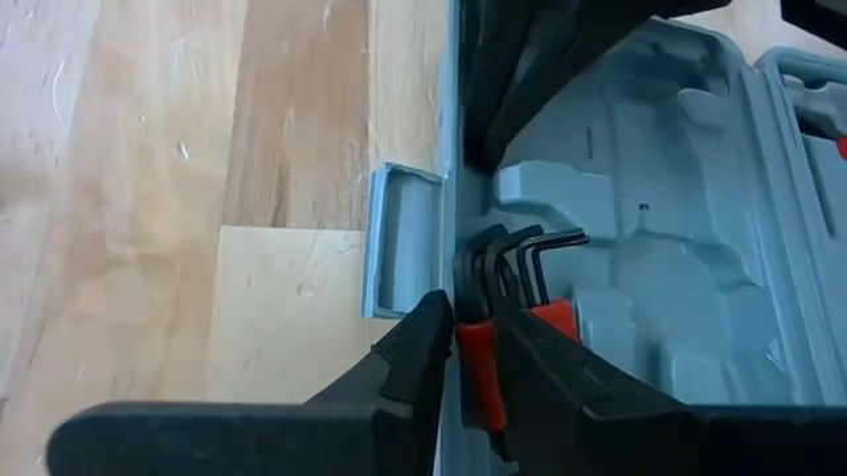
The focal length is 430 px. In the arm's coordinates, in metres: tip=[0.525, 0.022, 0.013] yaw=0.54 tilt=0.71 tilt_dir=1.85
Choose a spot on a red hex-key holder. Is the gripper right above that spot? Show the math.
Red hex-key holder: pixel (483, 370)
Spot straight below the gripper: (466, 316)
Gap right in the picture ≈ 0.004 m
Gap up in the picture ≈ -0.013 m
Picture right, in the arm's axes = (cos(yaw), sin(yaw)) = (cos(0.54), sin(0.54)) = (0.858, 0.514)
Picture up, in the arm's axes = (-sin(yaw), cos(yaw)) = (-0.514, 0.858)
Move = gap right × picture right + gap up × picture up = 0.004 × (0.858, 0.514) + (-0.013) × (-0.514, 0.858) = (0.010, -0.009) m
Target = tip + move = (0.525, 0.022) + (0.010, -0.009) = (0.535, 0.013) m
Length of the move = √(0.010² + (-0.009)²) = 0.013 m
Lined up (within 0.02 m)? 0.013 < 0.02, so yes
